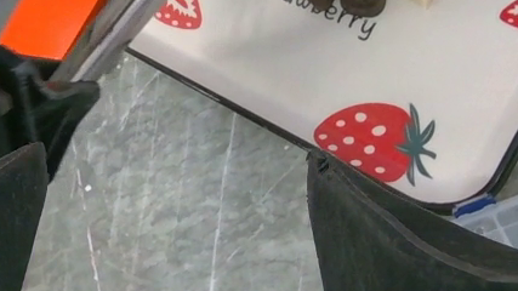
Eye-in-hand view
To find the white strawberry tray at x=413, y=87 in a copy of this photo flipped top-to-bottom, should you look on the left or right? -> Right
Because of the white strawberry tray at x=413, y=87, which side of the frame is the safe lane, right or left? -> Left
